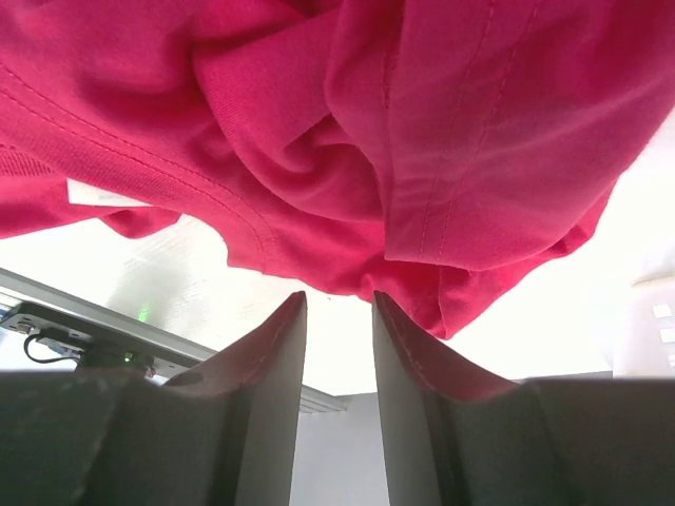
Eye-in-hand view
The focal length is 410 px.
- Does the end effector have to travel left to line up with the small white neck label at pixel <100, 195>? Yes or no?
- yes
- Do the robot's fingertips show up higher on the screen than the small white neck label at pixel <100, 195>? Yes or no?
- No.
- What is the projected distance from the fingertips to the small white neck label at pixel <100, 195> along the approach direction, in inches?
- About 0.6in along the axis.
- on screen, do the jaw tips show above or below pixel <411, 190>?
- The jaw tips appear below pixel <411, 190> in the picture.
